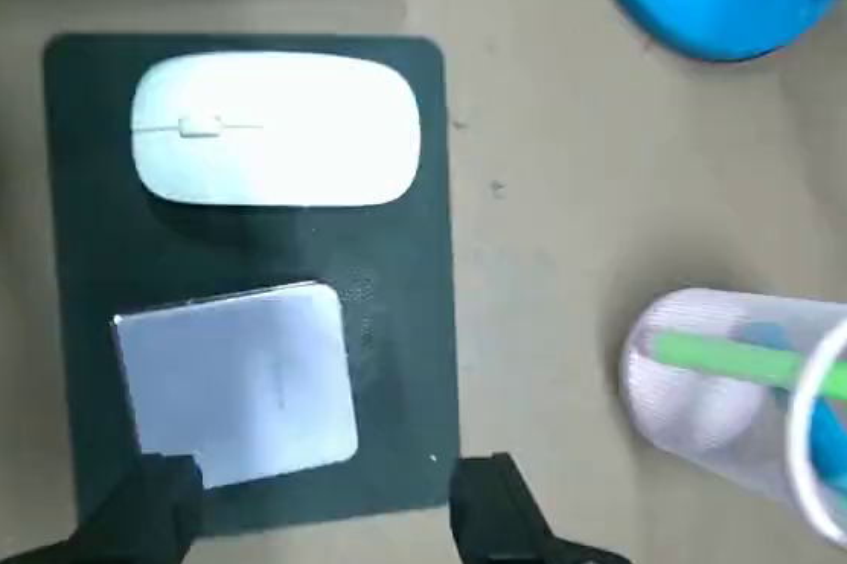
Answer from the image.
| the white mouse at pixel <274, 127> width across | 6 cm |
| the white mouse at pixel <274, 127> major axis length | 11 cm |
| measured distance the phone at pixel <239, 381> to the white mouse at pixel <274, 127> | 10 cm |
